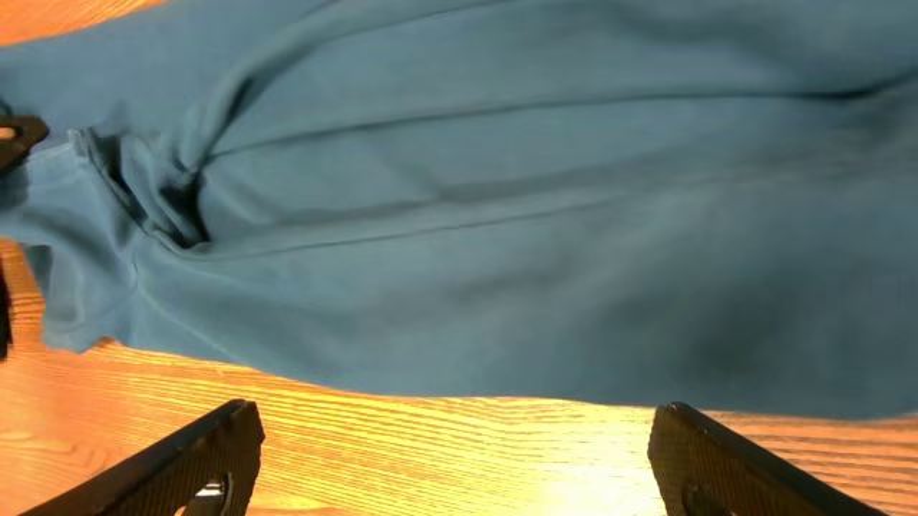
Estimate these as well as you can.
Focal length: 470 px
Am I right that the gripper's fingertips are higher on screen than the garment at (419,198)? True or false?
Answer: false
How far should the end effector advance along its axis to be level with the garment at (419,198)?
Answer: 0.174 m
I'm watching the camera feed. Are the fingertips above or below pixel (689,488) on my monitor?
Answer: above
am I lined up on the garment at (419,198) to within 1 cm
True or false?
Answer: false
